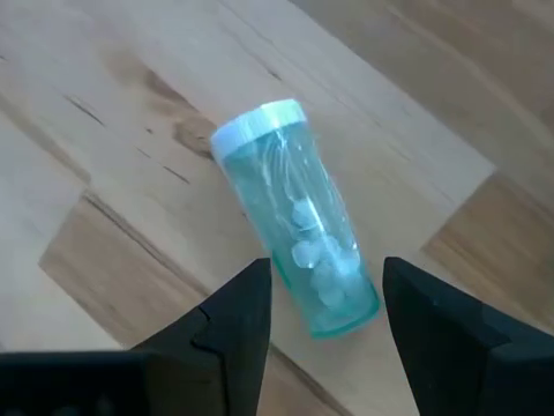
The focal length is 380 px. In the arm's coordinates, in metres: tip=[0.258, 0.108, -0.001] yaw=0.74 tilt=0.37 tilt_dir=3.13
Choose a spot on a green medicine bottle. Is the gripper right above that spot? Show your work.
Green medicine bottle: at (297, 265)
Spot straight below the gripper: (335, 271)
Gap right in the image ≈ -0.009 m
Gap up in the image ≈ 0.003 m
Image right, in the arm's axes = (cos(yaw), sin(yaw)) = (cos(0.74), sin(0.74)) = (0.738, 0.674)
Image up, in the arm's axes = (-sin(yaw), cos(yaw)) = (-0.674, 0.738)
Move = gap right × image right + gap up × image up = -0.009 × (0.738, 0.674) + 0.003 × (-0.674, 0.738) = (-0.009, -0.004) m
New position = tip + move = (0.258, 0.108) + (-0.009, -0.004) = (0.249, 0.104) m
Distance to move = √((-0.009)² + (-0.004)²) = 0.010 m
Lined up (within 0.02 m)? 0.010 < 0.02, so yes
